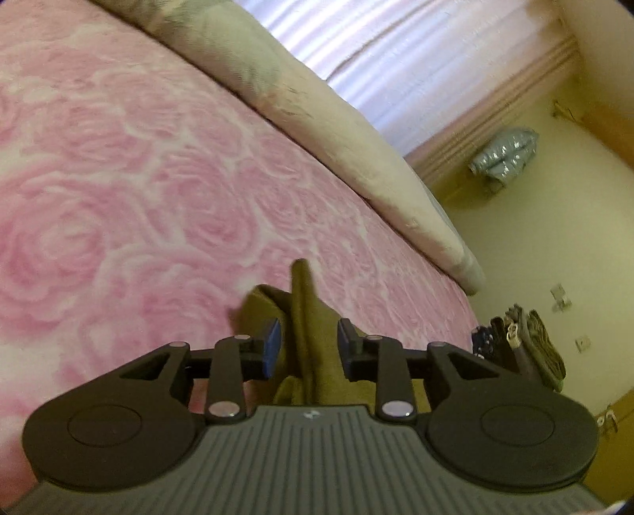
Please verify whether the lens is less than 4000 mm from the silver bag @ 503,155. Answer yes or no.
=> Yes
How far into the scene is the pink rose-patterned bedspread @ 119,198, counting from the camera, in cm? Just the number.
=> 18.2
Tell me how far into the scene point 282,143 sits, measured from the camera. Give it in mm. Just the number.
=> 525
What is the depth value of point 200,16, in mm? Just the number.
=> 383
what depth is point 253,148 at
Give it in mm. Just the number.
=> 417
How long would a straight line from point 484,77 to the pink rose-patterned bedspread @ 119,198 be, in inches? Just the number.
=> 88.7
